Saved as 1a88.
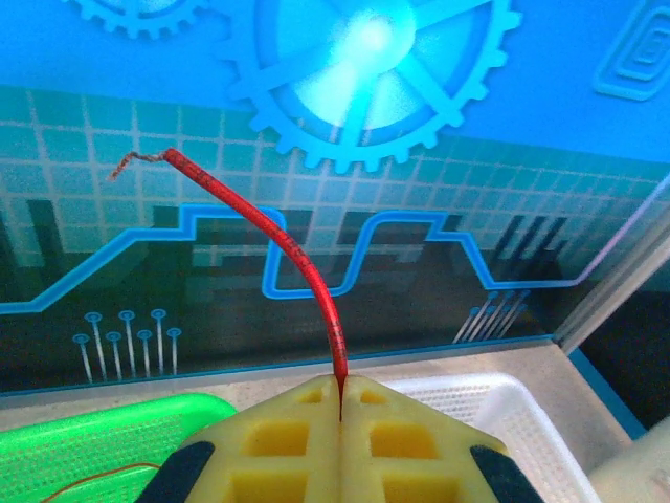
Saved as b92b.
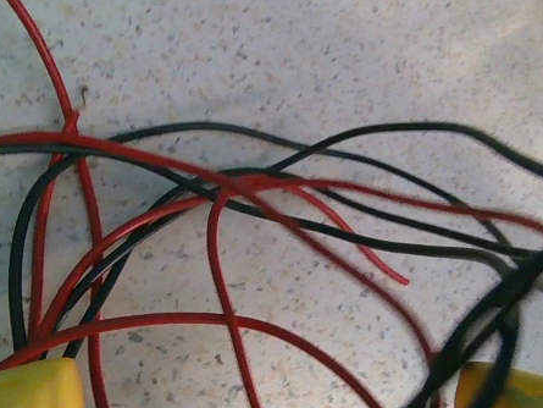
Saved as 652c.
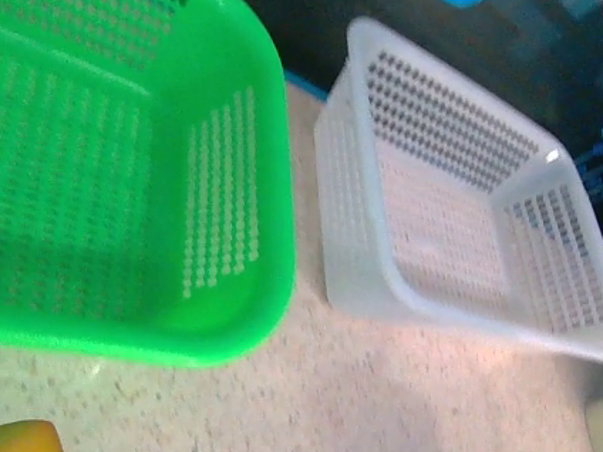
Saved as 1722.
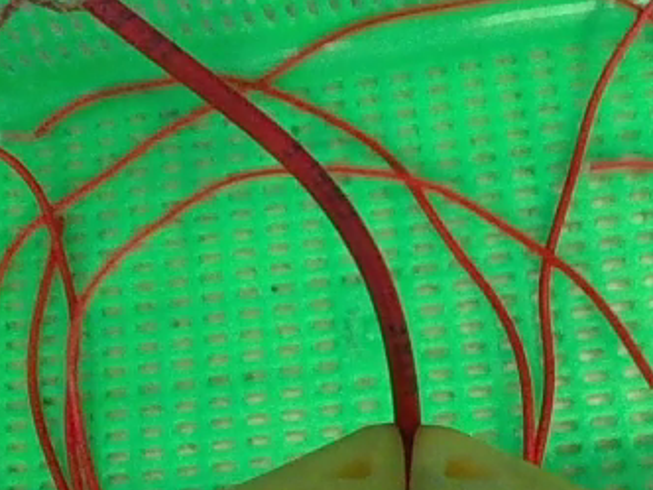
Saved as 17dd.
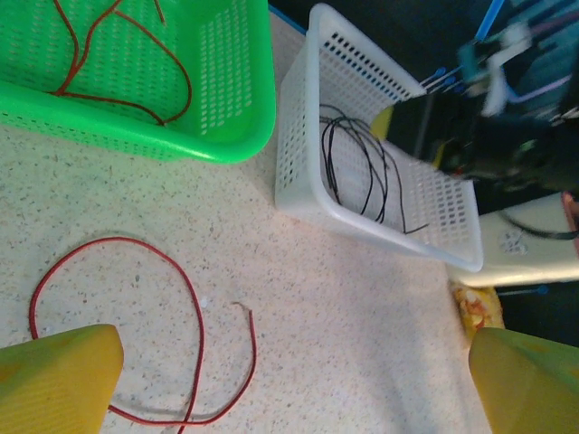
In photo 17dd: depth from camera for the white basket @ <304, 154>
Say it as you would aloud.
Thirty-four centimetres.
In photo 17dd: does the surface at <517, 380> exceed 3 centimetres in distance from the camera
Yes.
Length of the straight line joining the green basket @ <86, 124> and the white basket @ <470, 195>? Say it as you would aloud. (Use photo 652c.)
Forty-four centimetres.
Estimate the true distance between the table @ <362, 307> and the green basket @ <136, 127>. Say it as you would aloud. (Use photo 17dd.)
Thirty-six centimetres.
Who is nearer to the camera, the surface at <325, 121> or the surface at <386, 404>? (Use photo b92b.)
The surface at <386, 404>.
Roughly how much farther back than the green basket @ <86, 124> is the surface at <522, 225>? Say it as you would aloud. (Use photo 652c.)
Twenty-six centimetres.
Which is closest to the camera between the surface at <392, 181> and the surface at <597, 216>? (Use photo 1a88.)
The surface at <392, 181>.
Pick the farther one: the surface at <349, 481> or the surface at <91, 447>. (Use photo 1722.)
The surface at <91, 447>.
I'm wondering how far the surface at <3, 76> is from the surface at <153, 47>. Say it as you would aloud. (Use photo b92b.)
Six centimetres.
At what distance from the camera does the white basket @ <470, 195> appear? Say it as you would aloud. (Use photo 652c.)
Sixty-five centimetres.
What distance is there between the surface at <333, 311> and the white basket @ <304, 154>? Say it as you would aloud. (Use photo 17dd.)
Twenty centimetres.
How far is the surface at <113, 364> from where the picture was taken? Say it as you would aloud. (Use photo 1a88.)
Fifty-six centimetres.
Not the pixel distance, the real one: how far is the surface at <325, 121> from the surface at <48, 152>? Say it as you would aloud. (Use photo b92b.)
Twelve centimetres.
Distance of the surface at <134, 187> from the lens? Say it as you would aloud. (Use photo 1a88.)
Forty centimetres.
